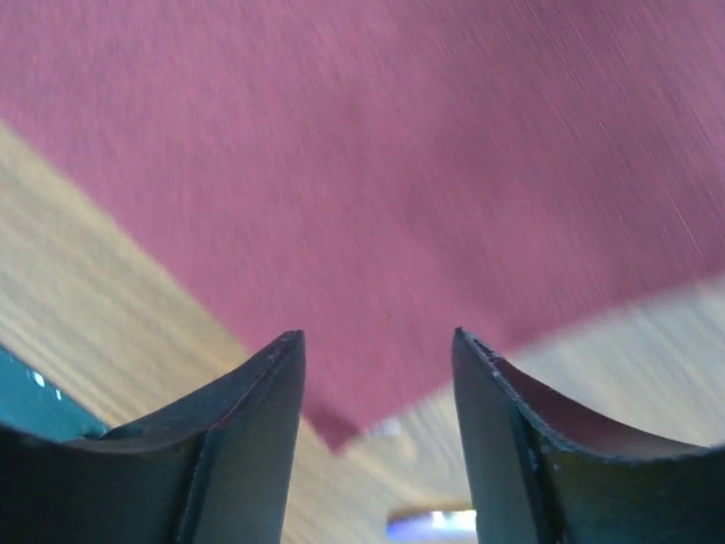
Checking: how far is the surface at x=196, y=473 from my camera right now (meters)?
Around 0.063 m
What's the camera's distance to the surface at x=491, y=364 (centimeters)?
Around 11.1 cm
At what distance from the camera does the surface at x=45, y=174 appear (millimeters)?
Around 243 mm
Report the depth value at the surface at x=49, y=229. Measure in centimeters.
Around 26.1 cm
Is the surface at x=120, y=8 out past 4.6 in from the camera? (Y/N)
Y
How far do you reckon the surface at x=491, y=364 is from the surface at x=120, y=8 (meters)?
Around 0.189 m
